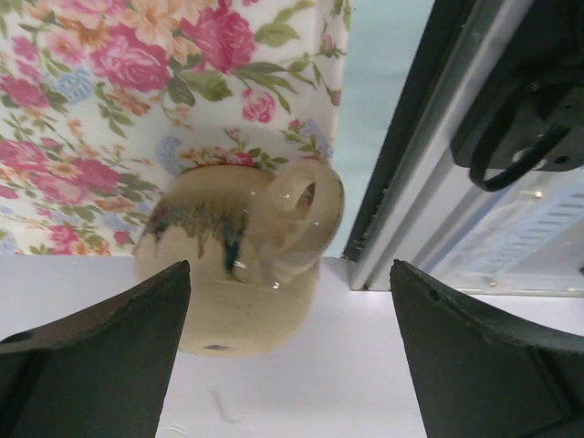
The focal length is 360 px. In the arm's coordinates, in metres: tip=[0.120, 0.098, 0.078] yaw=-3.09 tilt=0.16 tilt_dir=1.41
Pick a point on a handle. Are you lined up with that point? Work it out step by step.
Handle: at (301, 250)
Spot straight below the gripper: (291, 242)
Error right in the image ≈ 0.004 m
Error up in the image ≈ 0.000 m
Image right, in the arm's axes = (cos(yaw), sin(yaw)) = (cos(-3.09), sin(-3.09)) = (-0.999, -0.052)
Image up, in the arm's axes = (-sin(yaw), cos(yaw)) = (0.052, -0.999)
Move = error right × image right + error up × image up = 0.004 × (-0.999, -0.052) + 0.000 × (0.052, -0.999) = (-0.004, 0.000) m
New position = tip + move = (0.120, 0.098) + (-0.004, 0.000) = (0.116, 0.098) m
Distance to move = √((-0.004)² + 0.000²) = 0.004 m
Lined up (within 0.02 m)? 0.004 < 0.02, so yes
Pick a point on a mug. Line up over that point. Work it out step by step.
Mug: at (252, 228)
Spot straight below the gripper: (291, 242)
Error right in the image ≈ -0.018 m
Error up in the image ≈ -0.008 m (measured in the arm's xy plane; from this camera angle, the point appears above the landing spot)
Image right, in the arm's axes = (cos(yaw), sin(yaw)) = (cos(-3.09), sin(-3.09)) = (-0.999, -0.052)
Image up, in the arm's axes = (-sin(yaw), cos(yaw)) = (0.052, -0.999)
Move = error right × image right + error up × image up = -0.018 × (-0.999, -0.052) + (-0.008) × (0.052, -0.999) = (0.018, 0.009) m
New position = tip + move = (0.120, 0.098) + (0.018, 0.009) = (0.138, 0.107) m
Distance to move = √(0.018² + 0.009²) = 0.02012 m
Already lined up (within 0.02 m)? 0.02012 ≥ 0.02, so no
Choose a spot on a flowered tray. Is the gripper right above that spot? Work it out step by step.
Flowered tray: at (126, 95)
Spot straight below the gripper: (291, 242)
Error right in the image ≈ -0.074 m
Error up in the image ≈ 0.032 m
Image right, in the arm's axes = (cos(yaw), sin(yaw)) = (cos(-3.09), sin(-3.09)) = (-0.999, -0.052)
Image up, in the arm's axes = (-sin(yaw), cos(yaw)) = (0.052, -0.999)
Move = error right × image right + error up × image up = -0.074 × (-0.999, -0.052) + 0.032 × (0.052, -0.999) = (0.076, -0.028) m
New position = tip + move = (0.120, 0.098) + (0.076, -0.028) = (0.196, 0.070) m
Distance to move = √(0.076² + (-0.028)²) = 0.081 m
Lined up (within 0.02 m)? 0.081 ≥ 0.02, so no
